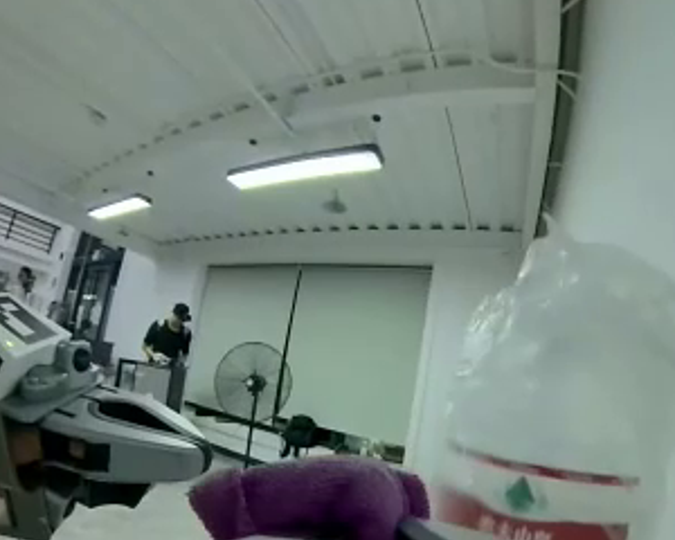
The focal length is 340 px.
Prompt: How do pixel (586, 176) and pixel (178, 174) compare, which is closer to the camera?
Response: pixel (586, 176)

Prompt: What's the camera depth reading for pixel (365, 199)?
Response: about 3.57 m

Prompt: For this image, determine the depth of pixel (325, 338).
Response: about 4.12 m

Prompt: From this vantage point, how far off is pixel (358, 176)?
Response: about 3.20 m

